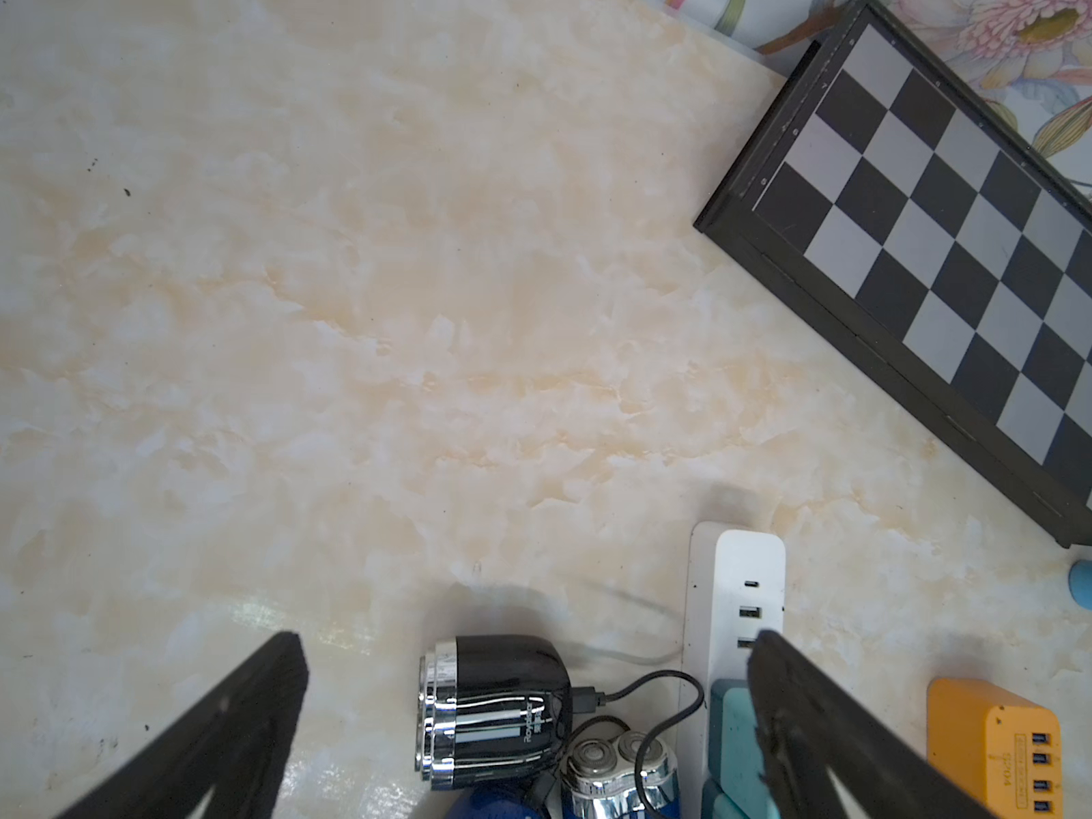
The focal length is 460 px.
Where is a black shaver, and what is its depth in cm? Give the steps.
Position in the image: (493, 709)
Endpoints: (419, 712), (572, 712)
Span in pixels = 572 - 419 = 153 px
Real span: about 6.7 cm
Distance = focal length * real span / span in pixels = 460 * 6.7 / 153 = 20.1 cm
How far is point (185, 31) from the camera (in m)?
0.236
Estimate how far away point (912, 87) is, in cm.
26.7
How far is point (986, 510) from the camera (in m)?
0.291
